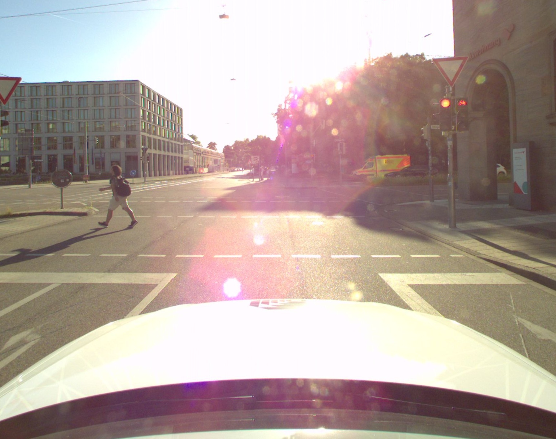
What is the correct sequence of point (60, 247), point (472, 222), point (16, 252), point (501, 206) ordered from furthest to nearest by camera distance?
point (501, 206)
point (472, 222)
point (60, 247)
point (16, 252)

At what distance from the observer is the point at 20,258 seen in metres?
6.29

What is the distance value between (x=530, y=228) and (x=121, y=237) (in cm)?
911

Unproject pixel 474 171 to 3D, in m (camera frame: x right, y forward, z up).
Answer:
(7.60, 13.52, 1.85)

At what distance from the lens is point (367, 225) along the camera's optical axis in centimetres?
978

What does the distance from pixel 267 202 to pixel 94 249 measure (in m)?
9.48

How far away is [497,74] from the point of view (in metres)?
12.2

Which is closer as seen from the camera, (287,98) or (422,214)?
(422,214)

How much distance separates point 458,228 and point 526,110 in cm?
488

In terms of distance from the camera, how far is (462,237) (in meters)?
7.64

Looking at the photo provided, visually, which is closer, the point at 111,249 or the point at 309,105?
the point at 111,249

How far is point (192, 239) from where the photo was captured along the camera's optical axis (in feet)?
25.6

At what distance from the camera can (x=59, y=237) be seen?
806cm

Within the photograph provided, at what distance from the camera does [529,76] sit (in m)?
9.83

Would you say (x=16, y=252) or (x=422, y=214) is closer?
(x=16, y=252)

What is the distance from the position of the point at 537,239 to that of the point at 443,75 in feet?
13.2

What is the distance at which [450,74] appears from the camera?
8.21 m

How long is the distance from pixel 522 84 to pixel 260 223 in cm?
888

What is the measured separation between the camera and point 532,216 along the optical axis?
901 cm

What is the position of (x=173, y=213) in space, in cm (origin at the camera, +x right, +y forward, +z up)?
(-367, 1227, 24)

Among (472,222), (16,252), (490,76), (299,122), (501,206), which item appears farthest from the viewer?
(299,122)

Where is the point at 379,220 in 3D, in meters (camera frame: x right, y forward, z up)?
(2.98, 10.45, -0.01)

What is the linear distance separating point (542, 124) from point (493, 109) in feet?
13.5
